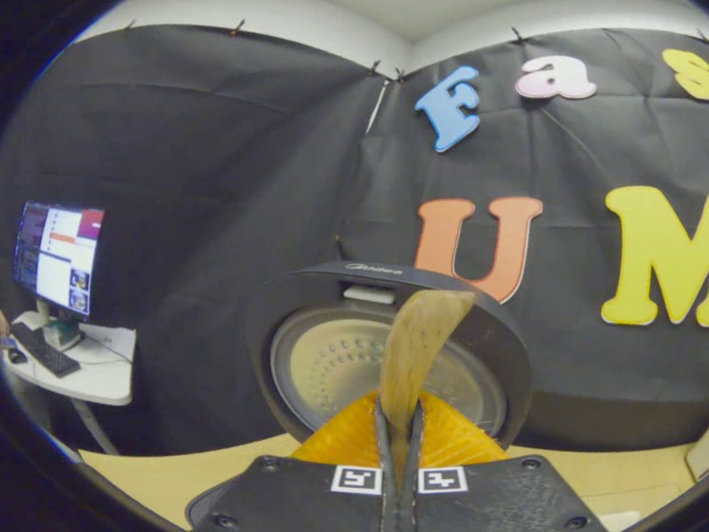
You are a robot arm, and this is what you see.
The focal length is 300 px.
> What's the distance between point x=457, y=126 and point x=208, y=412?
A) 143.0 cm
B) 354.8 cm
C) 90.7 cm
D) 225.2 cm
A
> Where along the depth axis is point x=457, y=126, counting from the camera?
A) 21.2 cm
B) 32.9 cm
C) 79.1 cm
D) 51.0 cm
C
> What distance separates point x=465, y=431 from the camera?
A) 8.9 cm
B) 17.1 cm
A
